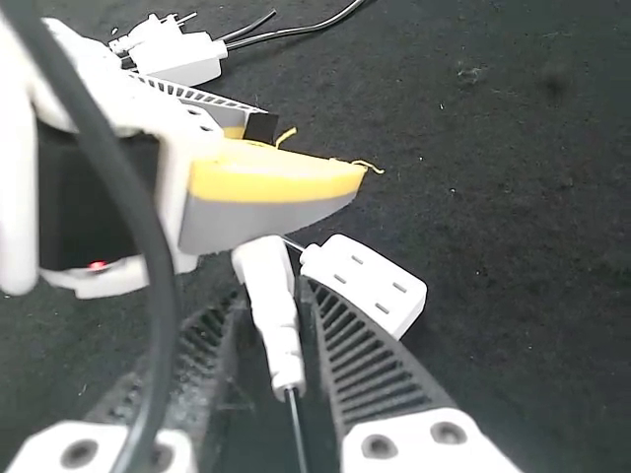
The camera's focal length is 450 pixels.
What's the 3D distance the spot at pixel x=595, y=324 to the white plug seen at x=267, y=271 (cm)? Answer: around 14.5cm
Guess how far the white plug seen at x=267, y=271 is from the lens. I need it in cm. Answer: around 12.0cm
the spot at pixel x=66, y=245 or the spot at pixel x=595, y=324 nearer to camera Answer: the spot at pixel x=66, y=245
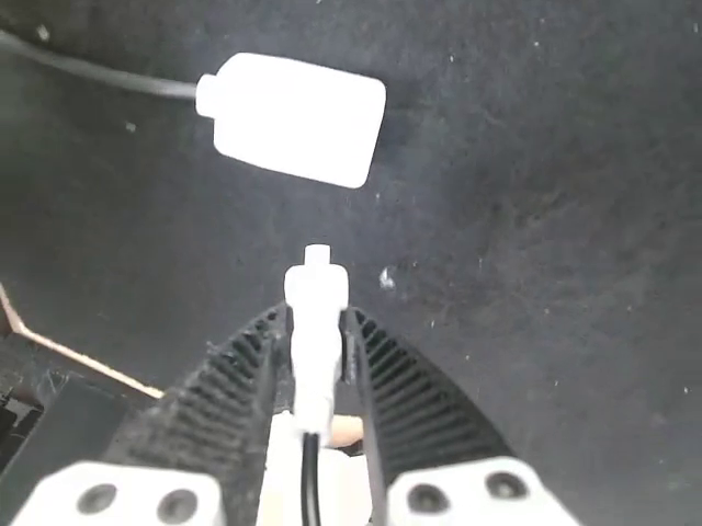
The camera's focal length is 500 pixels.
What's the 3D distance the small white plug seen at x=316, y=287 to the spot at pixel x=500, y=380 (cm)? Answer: around 13.9cm
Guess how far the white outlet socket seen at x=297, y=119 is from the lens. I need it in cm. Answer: around 14.3cm
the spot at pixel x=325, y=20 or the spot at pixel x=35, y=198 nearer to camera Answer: the spot at pixel x=325, y=20
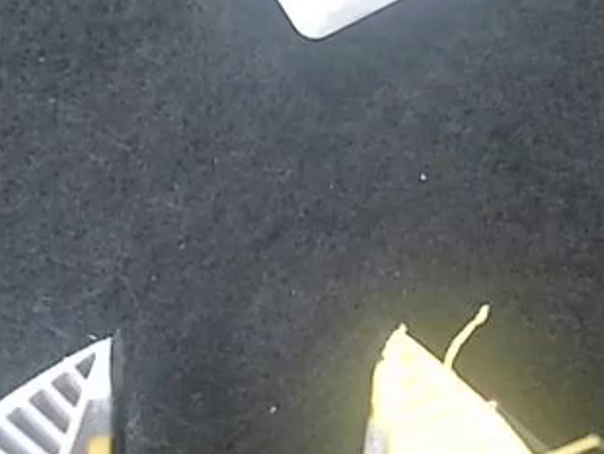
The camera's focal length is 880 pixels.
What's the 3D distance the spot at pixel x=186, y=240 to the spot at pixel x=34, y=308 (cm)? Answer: around 2.8cm
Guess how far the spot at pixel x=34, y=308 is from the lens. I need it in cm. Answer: around 14.4cm
